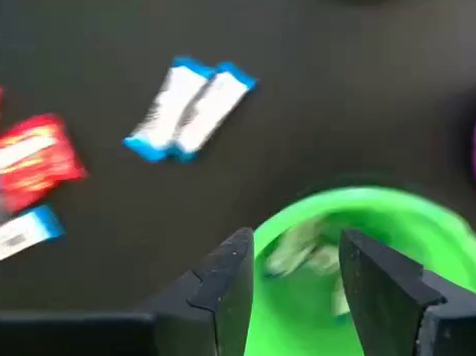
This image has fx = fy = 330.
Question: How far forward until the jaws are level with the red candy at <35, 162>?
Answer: 0.197 metres

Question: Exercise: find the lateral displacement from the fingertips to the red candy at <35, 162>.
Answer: left: 0.230 metres

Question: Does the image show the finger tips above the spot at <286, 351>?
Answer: yes

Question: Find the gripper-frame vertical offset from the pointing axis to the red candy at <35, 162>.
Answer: down: 0.032 metres

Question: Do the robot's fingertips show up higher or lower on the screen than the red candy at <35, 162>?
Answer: lower

